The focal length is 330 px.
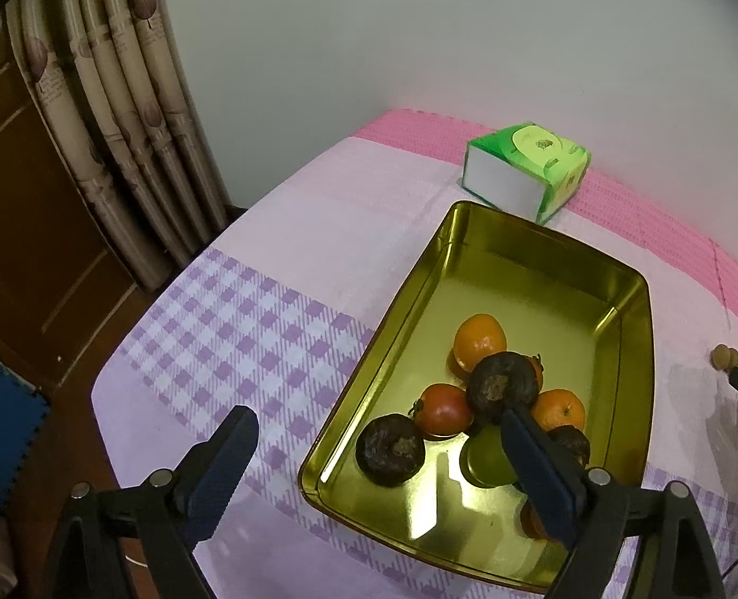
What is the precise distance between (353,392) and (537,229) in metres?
0.186

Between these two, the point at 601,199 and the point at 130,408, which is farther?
the point at 601,199

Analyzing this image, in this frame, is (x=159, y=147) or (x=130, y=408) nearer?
(x=130, y=408)

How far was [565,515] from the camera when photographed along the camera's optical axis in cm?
5.4

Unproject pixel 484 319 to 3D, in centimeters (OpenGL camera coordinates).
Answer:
(7.4, -1.2, -20.1)

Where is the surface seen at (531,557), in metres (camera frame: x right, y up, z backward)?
(0.098, -0.156, -0.133)

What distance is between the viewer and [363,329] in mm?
236

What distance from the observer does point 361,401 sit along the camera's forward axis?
7.85 inches

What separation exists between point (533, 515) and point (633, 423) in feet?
0.292

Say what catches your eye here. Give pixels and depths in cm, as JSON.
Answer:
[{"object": "green tissue pack", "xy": [528, 171], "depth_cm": 25.9}, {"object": "green fruit", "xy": [485, 457], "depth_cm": 15.3}, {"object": "gold tin tray", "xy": [488, 240], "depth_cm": 26.2}, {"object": "red tomato-like fruit", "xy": [444, 408], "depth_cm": 17.2}]

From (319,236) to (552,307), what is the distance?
216 millimetres

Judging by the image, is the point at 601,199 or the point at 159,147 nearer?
the point at 601,199

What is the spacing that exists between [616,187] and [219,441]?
1.723ft

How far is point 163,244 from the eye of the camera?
898 mm

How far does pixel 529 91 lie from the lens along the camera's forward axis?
0.359 meters

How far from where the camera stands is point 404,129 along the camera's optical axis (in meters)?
0.436

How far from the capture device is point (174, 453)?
0.183m

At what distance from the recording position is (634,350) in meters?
0.183
